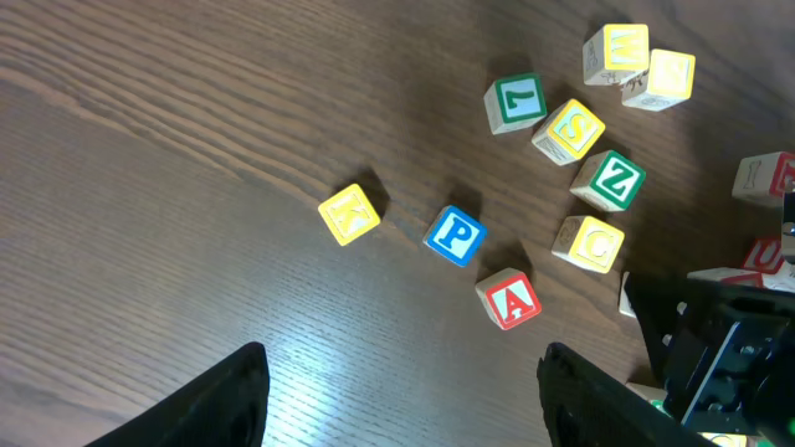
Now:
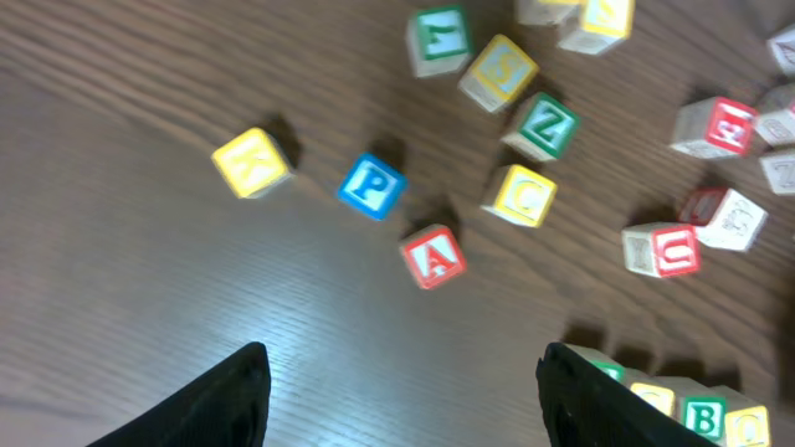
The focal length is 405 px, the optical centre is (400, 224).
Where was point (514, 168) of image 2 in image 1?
[588, 219]
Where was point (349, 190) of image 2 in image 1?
[436, 239]
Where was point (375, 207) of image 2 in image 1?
[460, 255]
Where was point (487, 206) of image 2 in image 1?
[559, 253]
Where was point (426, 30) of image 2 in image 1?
[505, 96]
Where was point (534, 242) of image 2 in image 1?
[601, 285]
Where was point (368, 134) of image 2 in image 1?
[448, 186]
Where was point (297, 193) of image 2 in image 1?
[383, 238]
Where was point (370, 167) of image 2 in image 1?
[456, 218]
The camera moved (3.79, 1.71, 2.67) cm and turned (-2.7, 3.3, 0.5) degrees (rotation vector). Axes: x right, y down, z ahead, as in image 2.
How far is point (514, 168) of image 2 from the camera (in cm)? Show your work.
In image 1: (588, 219)
Lens distortion: small
With the camera's turn undone = (588, 219) rotated by (2.7, -3.3, -0.5) degrees = (561, 199)
Shift in x = 561 - 514 = 47 px
Pixels from centre = 561 - 400 = 161 px
Depth = (focal length * move right - pixels from centre * move ahead) / shift = (405 * 3.79 - 161 * 2.67) / 47 = (1534.95 - 429.87) / 47 = 1105.08 / 47 = 23.5 cm
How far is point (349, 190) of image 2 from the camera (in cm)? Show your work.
In image 1: (436, 239)
Lens distortion: small
With the camera's turn undone = (436, 239) rotated by (2.7, -3.3, -0.5) degrees = (413, 220)
Shift in x = 413 - 349 = 64 px
Pixels from centre = 413 - 400 = 13 px
Depth = (focal length * move right - pixels from centre * move ahead) / shift = (405 * 3.79 - 13 * 2.67) / 64 = (1534.95 - 34.71) / 64 = 1500.24 / 64 = 23.4 cm
